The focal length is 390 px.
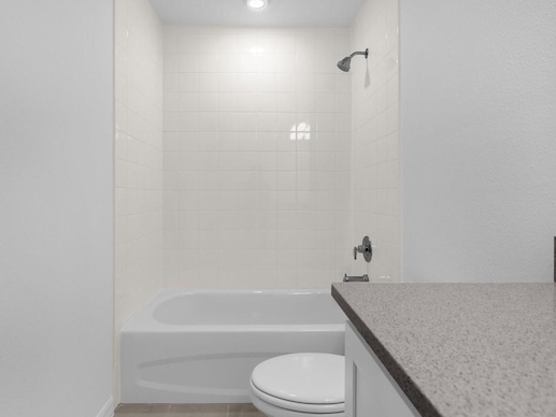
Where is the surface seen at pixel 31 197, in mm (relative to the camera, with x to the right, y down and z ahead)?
(-786, -36, 1213)

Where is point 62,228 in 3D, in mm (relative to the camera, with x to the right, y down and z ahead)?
(-802, 74, 1419)

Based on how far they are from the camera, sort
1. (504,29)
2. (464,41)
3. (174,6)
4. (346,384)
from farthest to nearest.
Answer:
(174,6) > (464,41) > (504,29) > (346,384)

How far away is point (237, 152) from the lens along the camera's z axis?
2.91 metres

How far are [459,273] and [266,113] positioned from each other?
1.95 m

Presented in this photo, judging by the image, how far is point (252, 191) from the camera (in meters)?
2.92

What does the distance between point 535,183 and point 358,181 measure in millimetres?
1728

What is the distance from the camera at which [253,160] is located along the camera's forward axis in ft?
9.56

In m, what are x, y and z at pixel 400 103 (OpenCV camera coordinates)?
(0.61, -0.53, 1.98)

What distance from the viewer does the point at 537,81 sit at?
103 cm

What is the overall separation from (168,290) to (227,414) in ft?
3.66

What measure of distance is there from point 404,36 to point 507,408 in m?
1.92

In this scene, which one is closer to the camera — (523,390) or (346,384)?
(523,390)

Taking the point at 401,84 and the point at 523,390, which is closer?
the point at 523,390

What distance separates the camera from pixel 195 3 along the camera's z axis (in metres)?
2.56

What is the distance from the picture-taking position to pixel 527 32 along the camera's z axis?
106cm

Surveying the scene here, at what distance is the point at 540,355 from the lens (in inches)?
20.3

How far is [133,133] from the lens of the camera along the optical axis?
7.39 feet

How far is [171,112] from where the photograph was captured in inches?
113

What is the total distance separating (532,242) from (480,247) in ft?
0.69

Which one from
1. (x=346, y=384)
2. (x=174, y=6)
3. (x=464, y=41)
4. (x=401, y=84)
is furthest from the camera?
(x=174, y=6)

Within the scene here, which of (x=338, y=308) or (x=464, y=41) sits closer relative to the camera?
(x=464, y=41)

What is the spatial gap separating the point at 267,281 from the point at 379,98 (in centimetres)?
151
